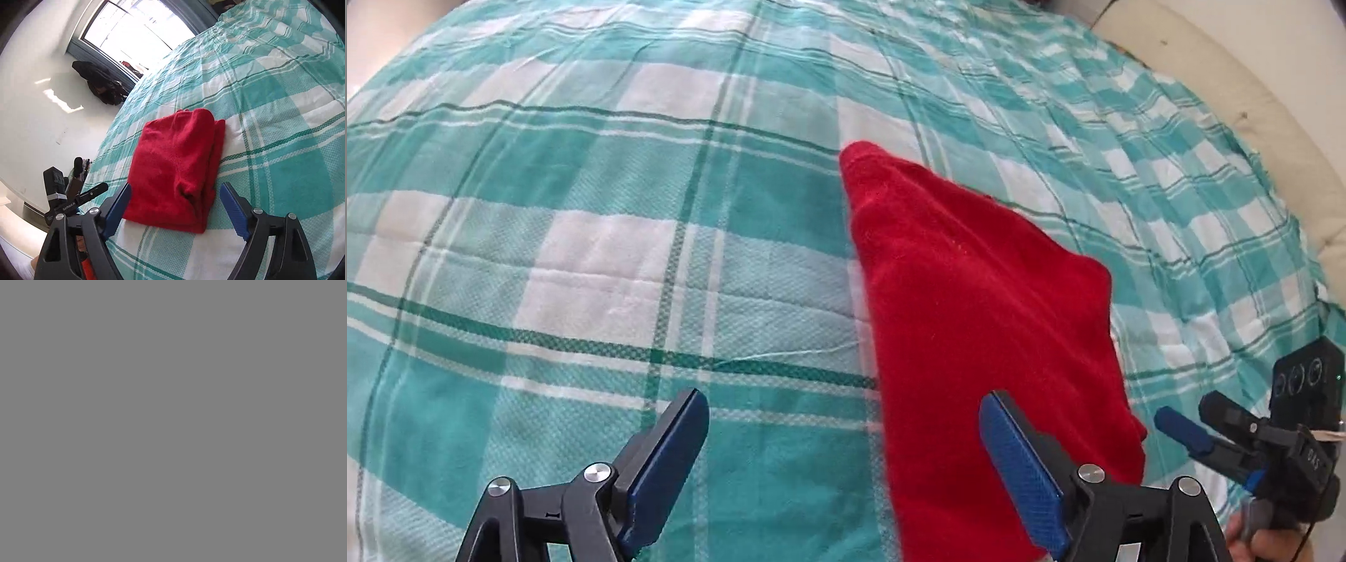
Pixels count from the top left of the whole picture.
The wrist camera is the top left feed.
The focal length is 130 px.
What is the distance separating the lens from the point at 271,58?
19.1cm

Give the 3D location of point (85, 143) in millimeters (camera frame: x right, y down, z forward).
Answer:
(-1487, -87, 1863)

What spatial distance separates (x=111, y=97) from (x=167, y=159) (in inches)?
101.23

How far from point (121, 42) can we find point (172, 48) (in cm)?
130.2

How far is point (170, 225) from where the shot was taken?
0.165 metres

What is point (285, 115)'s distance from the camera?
0.132 m

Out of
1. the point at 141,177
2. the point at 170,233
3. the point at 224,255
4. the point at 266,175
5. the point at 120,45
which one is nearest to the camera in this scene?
the point at 224,255

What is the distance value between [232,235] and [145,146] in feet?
0.741

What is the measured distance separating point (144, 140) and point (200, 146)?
15.5cm

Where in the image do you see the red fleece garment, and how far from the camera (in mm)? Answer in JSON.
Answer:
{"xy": [174, 172], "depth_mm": 192}

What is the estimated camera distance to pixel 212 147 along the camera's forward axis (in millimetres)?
190

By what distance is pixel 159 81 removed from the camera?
0.650 metres

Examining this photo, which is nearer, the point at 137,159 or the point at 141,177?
the point at 141,177

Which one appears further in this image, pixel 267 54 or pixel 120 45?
pixel 120 45

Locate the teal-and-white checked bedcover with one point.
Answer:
(291, 133)

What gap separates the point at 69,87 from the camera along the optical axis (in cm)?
174.3

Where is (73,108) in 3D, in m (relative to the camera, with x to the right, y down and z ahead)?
(-1.799, -0.715, 1.801)

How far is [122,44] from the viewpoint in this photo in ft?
7.234

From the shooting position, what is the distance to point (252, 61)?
0.234 metres
